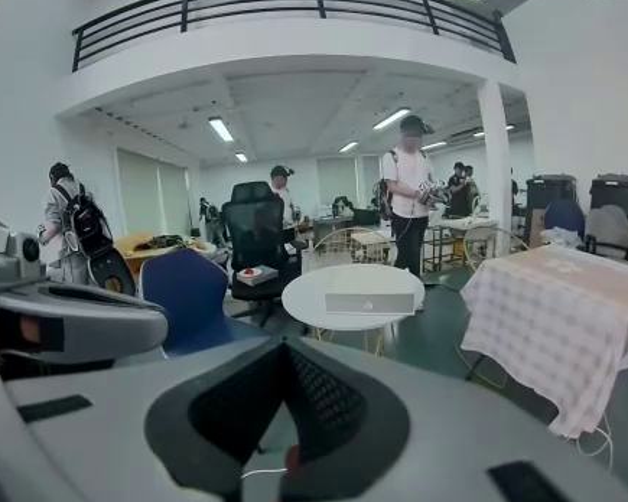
Can you tell how far the spot at (426, 245) is from the camera? -> about 2.97 m
How far apart are the spot at (451, 276) and the spot at (145, 186) in real space, point to point? -> about 5.35 m
If I'm looking through this camera, how far away is the spot at (312, 152)? -> about 5.17 m
What is the direct line distance between the spot at (426, 245) and the spot at (204, 82)? -> about 3.70 m
